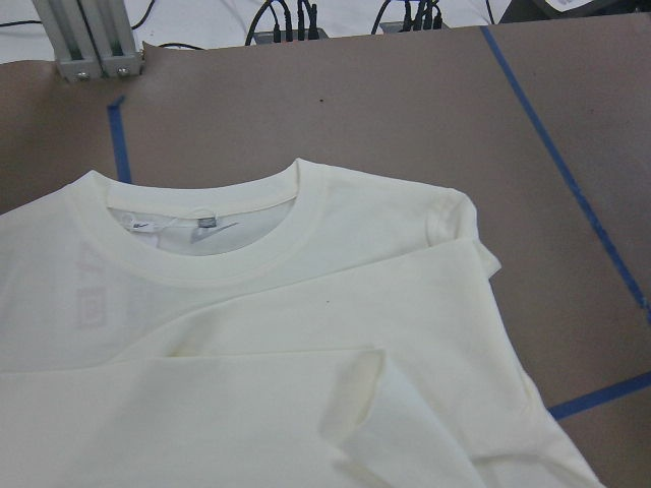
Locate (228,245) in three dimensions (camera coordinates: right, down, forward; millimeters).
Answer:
(-77, -1, 376)

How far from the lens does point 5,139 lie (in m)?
0.38

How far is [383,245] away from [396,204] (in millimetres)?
42

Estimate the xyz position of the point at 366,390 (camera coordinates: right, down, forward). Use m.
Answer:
(0.030, 0.105, 0.344)

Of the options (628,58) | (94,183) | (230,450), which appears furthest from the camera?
(628,58)

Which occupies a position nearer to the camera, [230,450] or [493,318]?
[230,450]

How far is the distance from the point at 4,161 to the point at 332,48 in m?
0.31

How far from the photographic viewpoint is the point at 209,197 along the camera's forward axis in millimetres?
390

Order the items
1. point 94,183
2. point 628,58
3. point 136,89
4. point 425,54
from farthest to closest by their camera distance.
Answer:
1. point 628,58
2. point 425,54
3. point 136,89
4. point 94,183

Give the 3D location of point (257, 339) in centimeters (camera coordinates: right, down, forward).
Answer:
(-5.0, 6.8, 34.8)

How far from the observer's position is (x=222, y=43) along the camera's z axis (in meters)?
0.60

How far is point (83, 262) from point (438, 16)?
1.712 feet

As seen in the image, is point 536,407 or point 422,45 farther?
point 422,45

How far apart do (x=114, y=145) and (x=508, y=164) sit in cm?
35.6

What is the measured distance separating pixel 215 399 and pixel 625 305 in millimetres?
348

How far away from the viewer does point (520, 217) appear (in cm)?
43.0

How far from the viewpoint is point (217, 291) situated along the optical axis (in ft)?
1.18

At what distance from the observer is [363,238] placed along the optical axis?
39.7 centimetres

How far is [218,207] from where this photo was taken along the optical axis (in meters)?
0.39

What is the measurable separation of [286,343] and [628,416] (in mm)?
271

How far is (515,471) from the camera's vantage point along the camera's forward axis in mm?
335

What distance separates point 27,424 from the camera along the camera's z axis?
0.29m

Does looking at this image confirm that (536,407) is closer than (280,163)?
Yes
